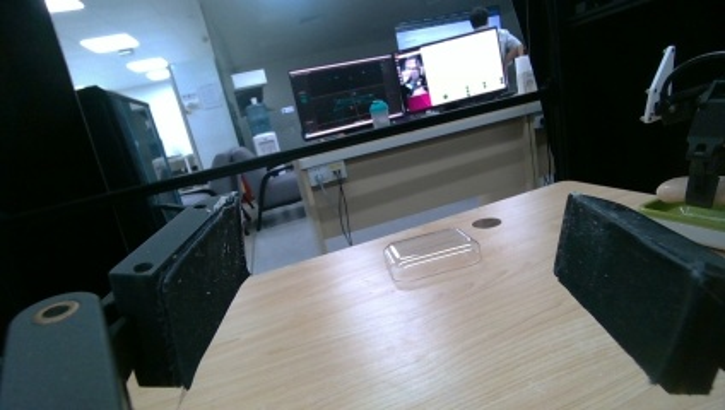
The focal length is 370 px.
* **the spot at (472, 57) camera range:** 167 cm
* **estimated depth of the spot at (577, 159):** 112 cm
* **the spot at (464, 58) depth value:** 167 cm
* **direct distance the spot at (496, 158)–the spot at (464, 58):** 49 cm
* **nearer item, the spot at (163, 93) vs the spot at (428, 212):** The spot at (428, 212)
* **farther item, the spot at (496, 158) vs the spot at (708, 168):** The spot at (496, 158)
